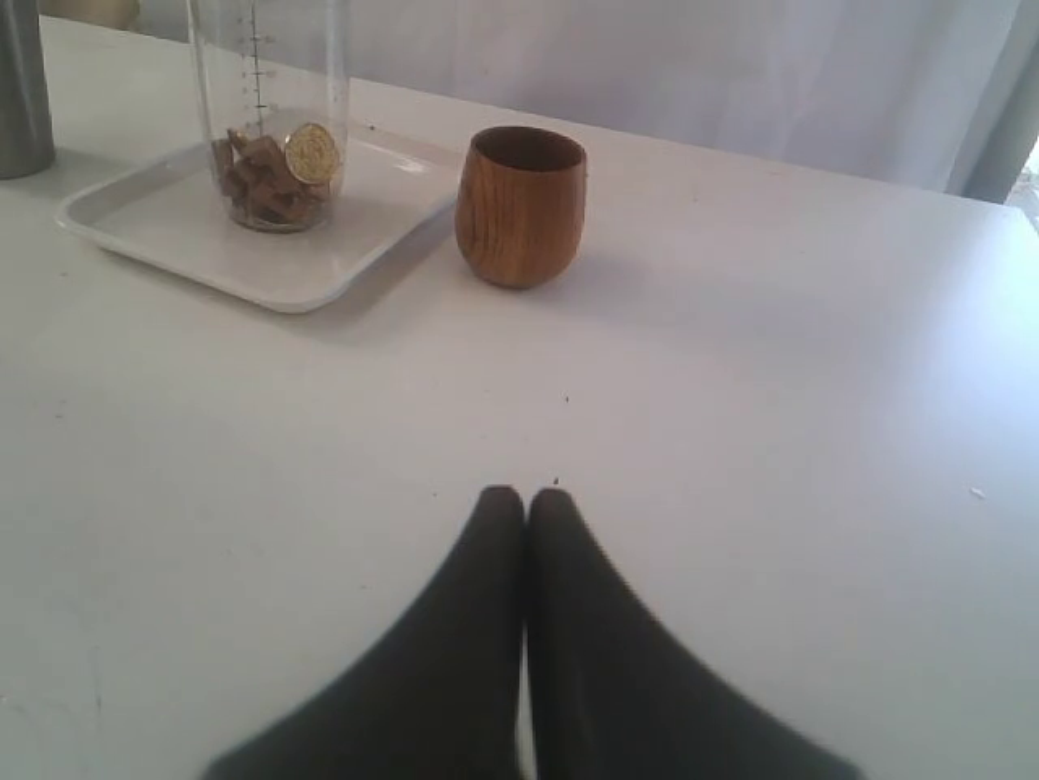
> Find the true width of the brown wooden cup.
Roughly 7.1cm.
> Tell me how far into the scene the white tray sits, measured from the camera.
Somewhere near 49.4cm.
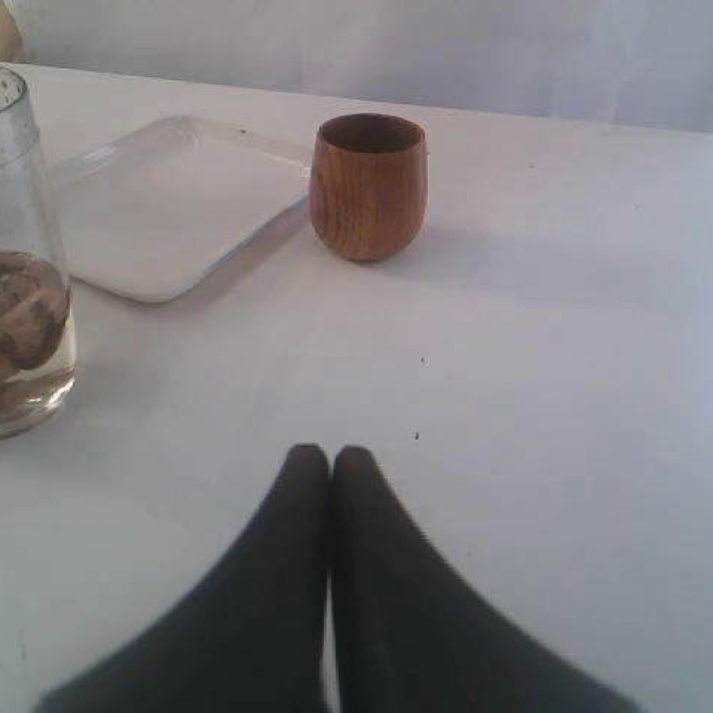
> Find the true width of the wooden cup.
Roughly 7.2cm.
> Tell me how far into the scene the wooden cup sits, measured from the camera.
Somewhere near 43.4cm.
